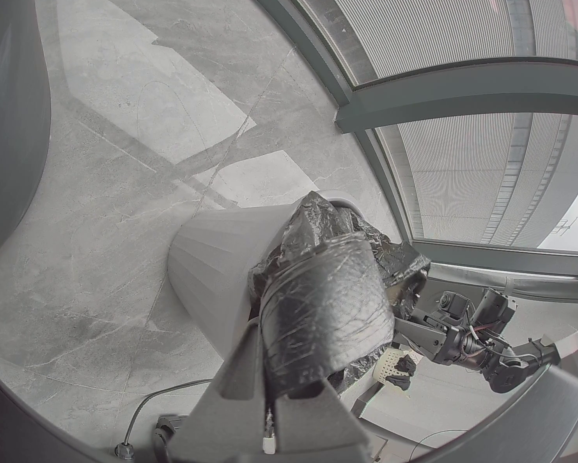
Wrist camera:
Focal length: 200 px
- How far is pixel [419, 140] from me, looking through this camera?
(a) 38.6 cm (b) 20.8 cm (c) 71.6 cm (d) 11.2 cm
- (c) 71.6 cm
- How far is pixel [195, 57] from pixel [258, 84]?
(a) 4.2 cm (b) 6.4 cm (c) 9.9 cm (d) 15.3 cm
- (d) 15.3 cm
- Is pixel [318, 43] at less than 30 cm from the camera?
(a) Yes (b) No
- (b) No
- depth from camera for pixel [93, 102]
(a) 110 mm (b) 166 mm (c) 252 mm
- (b) 166 mm
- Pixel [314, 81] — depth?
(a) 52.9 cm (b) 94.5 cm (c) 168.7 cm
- (a) 52.9 cm
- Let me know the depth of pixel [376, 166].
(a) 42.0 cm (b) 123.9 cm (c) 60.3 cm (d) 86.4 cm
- (d) 86.4 cm
